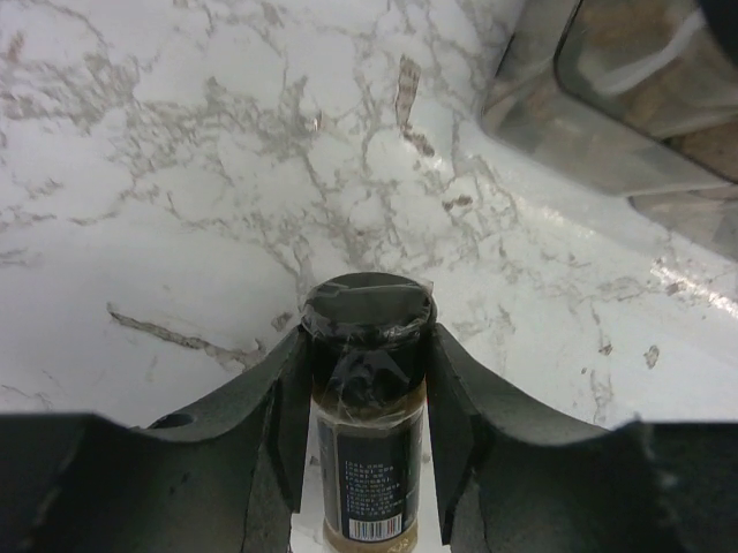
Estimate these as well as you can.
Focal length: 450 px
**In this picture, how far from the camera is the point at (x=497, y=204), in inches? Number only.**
7.6

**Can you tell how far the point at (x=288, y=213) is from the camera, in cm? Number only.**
18.0

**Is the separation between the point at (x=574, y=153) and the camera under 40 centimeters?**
Yes

